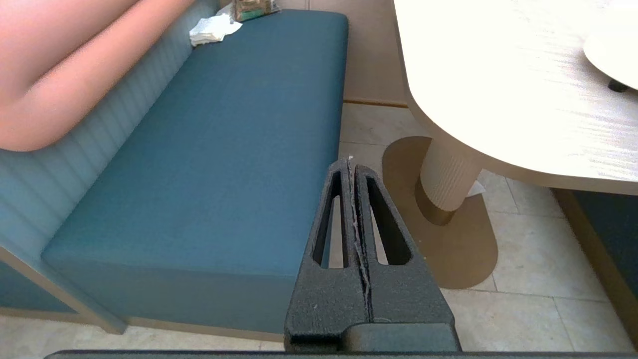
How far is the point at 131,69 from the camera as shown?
2.585 ft

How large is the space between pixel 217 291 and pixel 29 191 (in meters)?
0.349

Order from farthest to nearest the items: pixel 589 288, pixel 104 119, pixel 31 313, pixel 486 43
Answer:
pixel 589 288 > pixel 31 313 > pixel 104 119 > pixel 486 43

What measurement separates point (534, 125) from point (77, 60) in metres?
0.714

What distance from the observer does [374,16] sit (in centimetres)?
142.3

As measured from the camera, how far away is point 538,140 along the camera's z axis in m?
0.368

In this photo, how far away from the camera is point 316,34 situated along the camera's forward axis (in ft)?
3.879

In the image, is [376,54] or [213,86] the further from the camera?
[376,54]

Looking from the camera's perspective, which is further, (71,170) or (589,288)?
(589,288)

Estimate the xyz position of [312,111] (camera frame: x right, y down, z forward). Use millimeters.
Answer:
(-14, -190, 853)

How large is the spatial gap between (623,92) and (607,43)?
7.3 centimetres

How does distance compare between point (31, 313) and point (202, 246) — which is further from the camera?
point (31, 313)

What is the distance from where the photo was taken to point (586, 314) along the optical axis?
1.022 m

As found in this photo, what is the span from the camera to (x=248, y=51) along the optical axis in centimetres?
107.7

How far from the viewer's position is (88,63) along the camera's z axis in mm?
578

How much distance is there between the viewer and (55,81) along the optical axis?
1.697ft

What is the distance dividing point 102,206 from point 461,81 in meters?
0.664

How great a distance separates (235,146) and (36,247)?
0.401 metres

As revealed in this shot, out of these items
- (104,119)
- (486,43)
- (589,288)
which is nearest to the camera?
(486,43)

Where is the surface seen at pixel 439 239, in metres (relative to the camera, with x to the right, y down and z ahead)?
(0.430, 0.196, 1.142)

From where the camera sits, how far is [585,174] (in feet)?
1.089

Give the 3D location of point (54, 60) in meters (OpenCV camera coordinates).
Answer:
(-0.422, -0.198, 0.517)

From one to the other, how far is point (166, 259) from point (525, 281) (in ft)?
3.706
